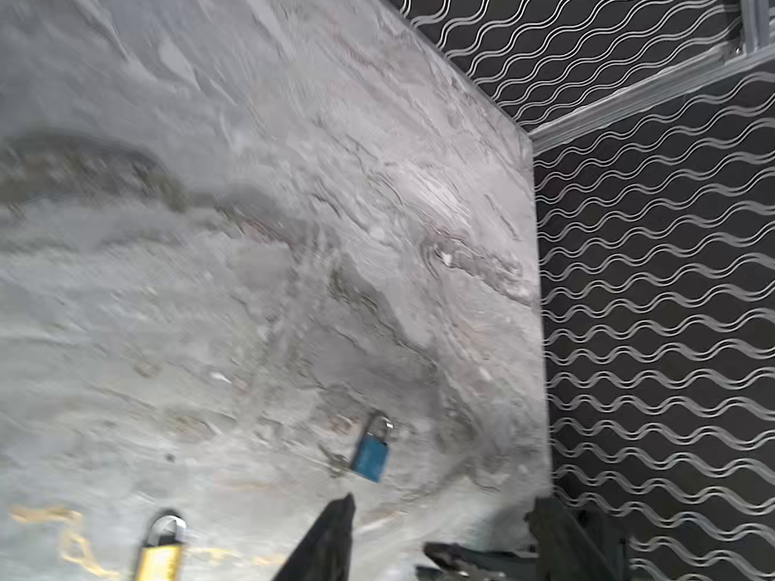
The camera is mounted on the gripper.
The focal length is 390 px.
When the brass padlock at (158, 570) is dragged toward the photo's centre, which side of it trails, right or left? Left
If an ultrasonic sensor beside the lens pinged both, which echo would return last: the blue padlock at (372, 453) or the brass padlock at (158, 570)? The blue padlock
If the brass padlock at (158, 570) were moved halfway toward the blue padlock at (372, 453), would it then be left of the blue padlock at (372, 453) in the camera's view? Yes
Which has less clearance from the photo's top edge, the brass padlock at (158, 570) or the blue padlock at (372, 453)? The blue padlock
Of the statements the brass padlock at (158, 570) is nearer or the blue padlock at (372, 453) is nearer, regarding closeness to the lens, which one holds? The brass padlock is nearer
